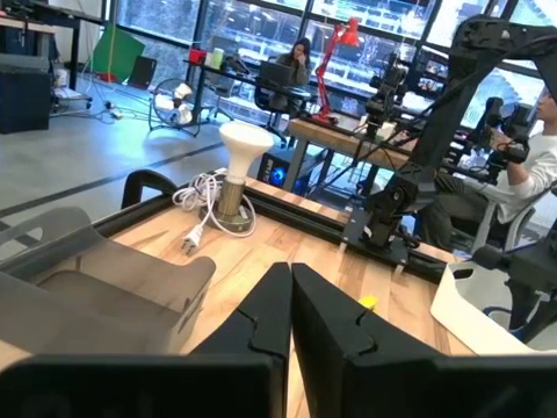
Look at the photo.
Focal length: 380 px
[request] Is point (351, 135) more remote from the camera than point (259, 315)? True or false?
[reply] true
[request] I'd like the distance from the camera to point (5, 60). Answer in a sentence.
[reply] The distance between the lens and point (5, 60) is 314 cm.
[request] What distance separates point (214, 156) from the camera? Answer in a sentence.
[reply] The distance between the lens and point (214, 156) is 400 cm.
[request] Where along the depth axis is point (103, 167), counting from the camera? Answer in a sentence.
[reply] From the viewpoint of this photo, point (103, 167) is 295 cm away.
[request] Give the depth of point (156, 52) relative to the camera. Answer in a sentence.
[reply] From where the picture was taken, point (156, 52) is about 473 cm away.
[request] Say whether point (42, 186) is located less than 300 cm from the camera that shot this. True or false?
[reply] true
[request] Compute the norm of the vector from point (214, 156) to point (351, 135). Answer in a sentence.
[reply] Point (214, 156) and point (351, 135) are 224 cm apart.
